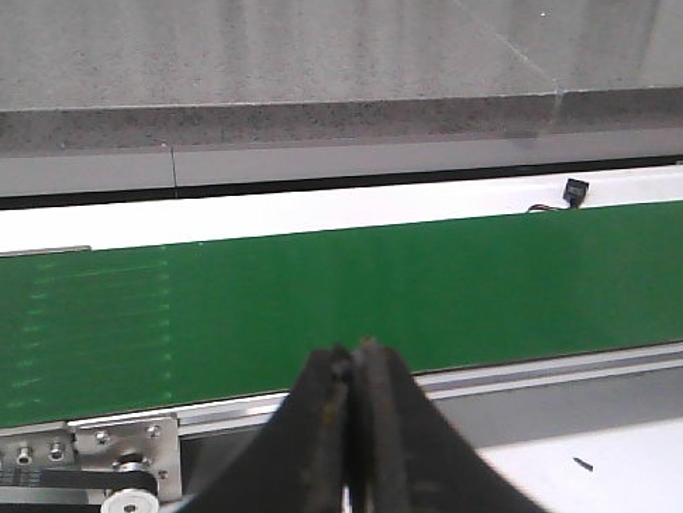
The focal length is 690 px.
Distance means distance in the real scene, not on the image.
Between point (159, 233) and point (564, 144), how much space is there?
1.381 ft

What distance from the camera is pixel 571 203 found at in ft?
2.217

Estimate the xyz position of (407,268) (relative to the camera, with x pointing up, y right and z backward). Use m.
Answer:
(-0.008, 0.045, -0.468)

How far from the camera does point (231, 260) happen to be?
1.535ft

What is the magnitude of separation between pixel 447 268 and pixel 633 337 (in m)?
0.123

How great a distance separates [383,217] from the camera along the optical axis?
644mm

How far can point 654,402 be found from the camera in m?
0.473

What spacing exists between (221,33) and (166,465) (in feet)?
1.718

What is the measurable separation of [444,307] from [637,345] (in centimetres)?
11.6

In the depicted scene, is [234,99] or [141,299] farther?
[234,99]

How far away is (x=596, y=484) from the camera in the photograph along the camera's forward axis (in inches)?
16.47

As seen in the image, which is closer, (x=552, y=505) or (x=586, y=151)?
(x=552, y=505)

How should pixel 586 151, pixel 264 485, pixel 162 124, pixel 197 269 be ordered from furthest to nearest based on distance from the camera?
1. pixel 586 151
2. pixel 162 124
3. pixel 197 269
4. pixel 264 485

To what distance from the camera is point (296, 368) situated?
39.0 cm

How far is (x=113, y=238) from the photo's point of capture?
599 mm

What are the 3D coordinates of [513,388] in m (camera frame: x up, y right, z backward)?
(-0.078, 0.102, -0.411)

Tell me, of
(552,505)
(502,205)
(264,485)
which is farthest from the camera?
(502,205)

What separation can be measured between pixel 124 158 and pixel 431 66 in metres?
0.319

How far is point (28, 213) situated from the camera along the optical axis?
2.050ft

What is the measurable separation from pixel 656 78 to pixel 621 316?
1.258 feet

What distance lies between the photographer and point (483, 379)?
1.313 ft

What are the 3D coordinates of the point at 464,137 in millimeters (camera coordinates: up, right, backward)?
(118, 121, -679)

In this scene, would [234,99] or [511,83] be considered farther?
[511,83]
